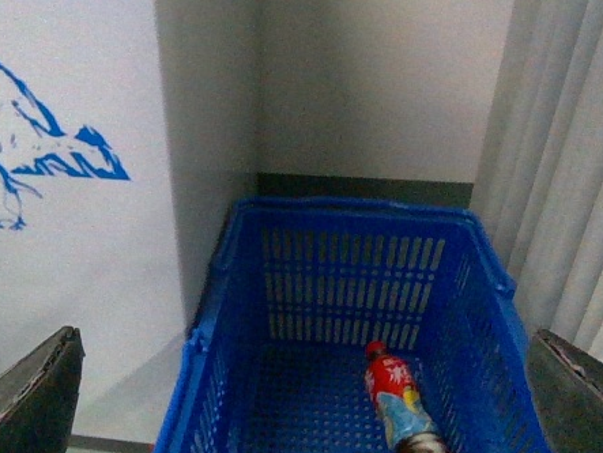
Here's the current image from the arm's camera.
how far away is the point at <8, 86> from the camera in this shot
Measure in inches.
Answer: 15 inches.
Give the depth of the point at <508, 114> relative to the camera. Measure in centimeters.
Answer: It's 83 centimeters away.
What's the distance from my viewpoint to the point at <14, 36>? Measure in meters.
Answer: That's 0.37 meters.
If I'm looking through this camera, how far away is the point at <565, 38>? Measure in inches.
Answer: Somewhere near 25 inches.
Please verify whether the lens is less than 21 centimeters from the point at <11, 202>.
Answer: Nope
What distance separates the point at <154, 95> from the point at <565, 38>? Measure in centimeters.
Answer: 49 centimeters or so.
